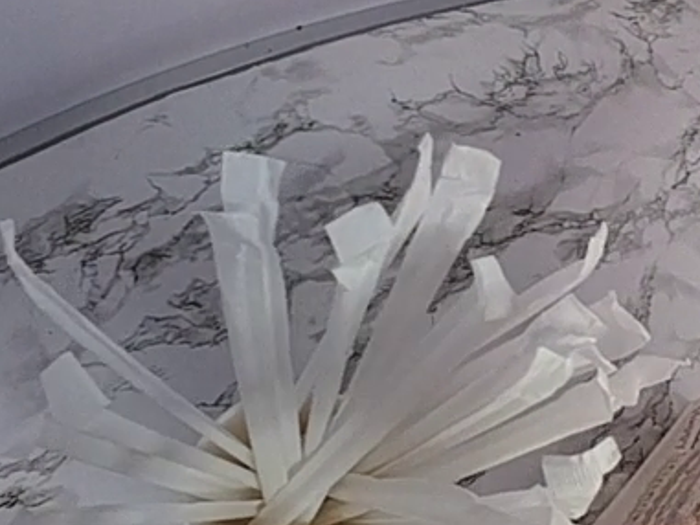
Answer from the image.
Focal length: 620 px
Work out how far pixel (660, 63) is from the camera's viewpoint. Answer: The distance from the camera to pixel (660, 63) is 51.5 centimeters.
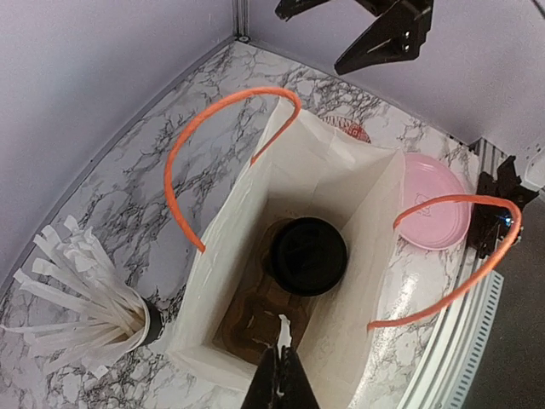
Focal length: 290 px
Work out how far pixel (464, 307) is from the camera's viewpoint. Answer: The distance from the camera to pixel (464, 307) is 42.2 centimeters.
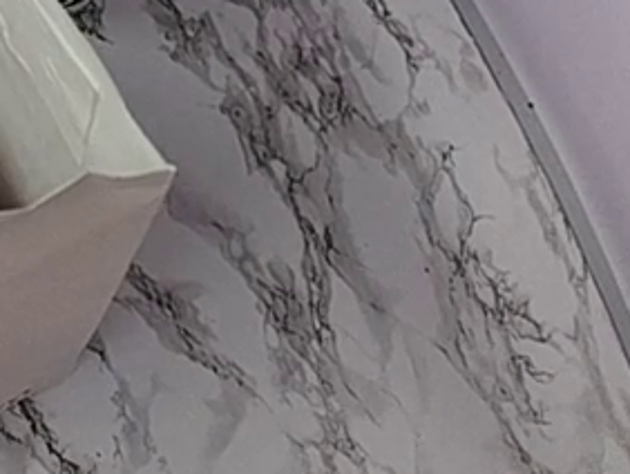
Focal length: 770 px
Work out how far pixel (112, 30) is from the camera's viewpoint. Answer: The distance from the camera to pixel (112, 30) is 45.9 centimeters.
